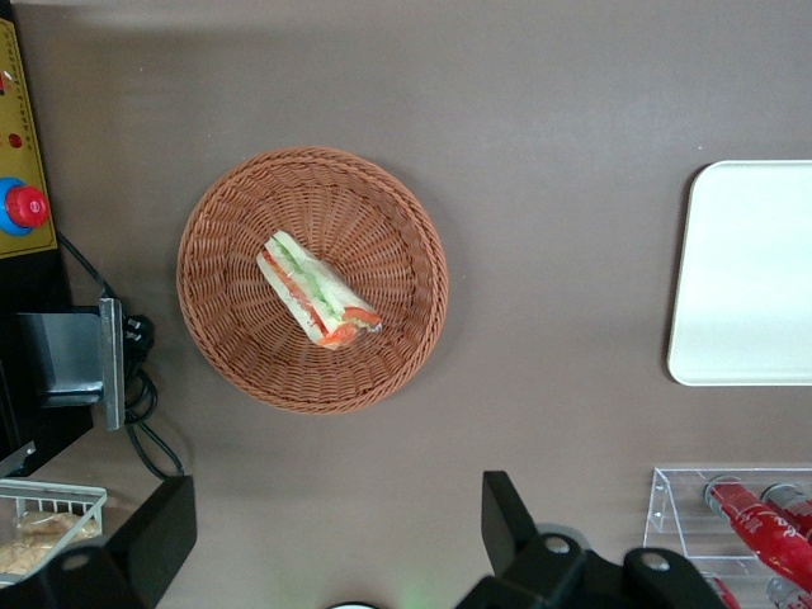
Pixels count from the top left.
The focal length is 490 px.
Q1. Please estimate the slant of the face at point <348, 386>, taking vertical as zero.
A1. 36 deg.

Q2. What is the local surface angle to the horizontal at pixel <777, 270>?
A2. 1 deg.

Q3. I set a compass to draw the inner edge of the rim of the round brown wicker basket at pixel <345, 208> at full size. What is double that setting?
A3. 0.27m.

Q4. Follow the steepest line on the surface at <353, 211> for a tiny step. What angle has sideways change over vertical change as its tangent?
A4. 84 deg.

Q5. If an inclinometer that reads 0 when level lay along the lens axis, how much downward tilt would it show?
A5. 75 deg.

